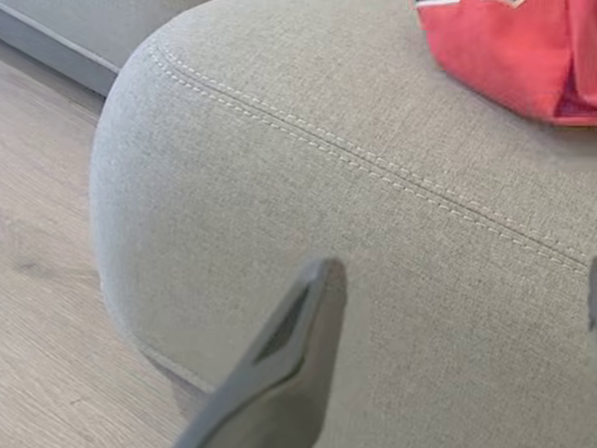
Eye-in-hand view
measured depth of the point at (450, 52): 322mm.
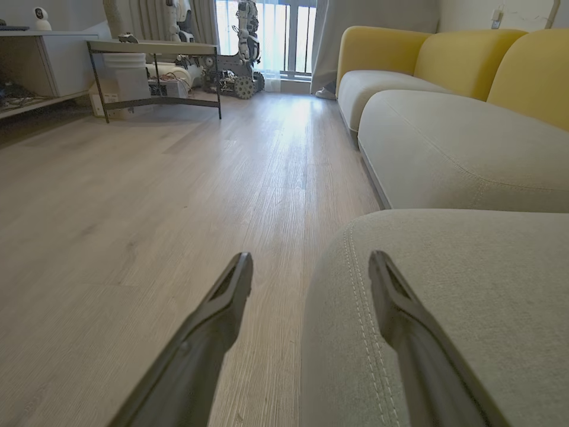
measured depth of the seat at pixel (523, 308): 204mm.
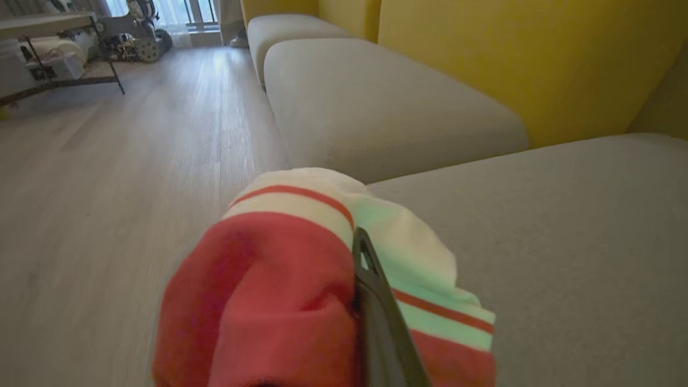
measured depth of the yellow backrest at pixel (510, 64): 670mm.
